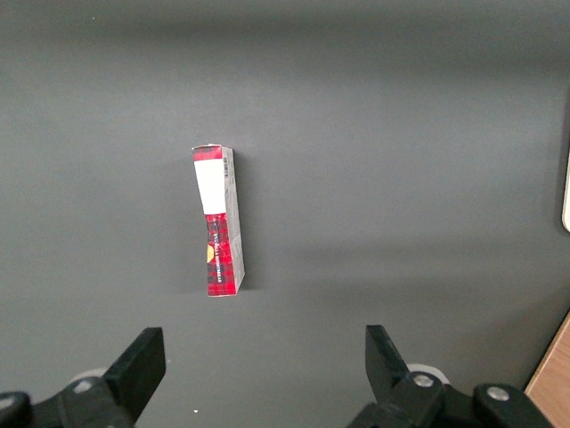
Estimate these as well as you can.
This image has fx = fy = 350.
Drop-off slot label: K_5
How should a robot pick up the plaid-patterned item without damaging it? Grip its narrow sides gently
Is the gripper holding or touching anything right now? No, the black gripper fingers are open and nothing is between them.
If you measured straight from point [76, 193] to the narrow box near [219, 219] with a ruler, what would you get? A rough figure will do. About 10 in
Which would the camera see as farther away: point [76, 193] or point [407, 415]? Point [76, 193]
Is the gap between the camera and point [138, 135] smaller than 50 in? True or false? True
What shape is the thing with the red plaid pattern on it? It is a long, slim rectangular box.
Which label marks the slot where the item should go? The item should go to the slot labelled K_5.
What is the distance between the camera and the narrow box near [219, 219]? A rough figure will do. About 19 in
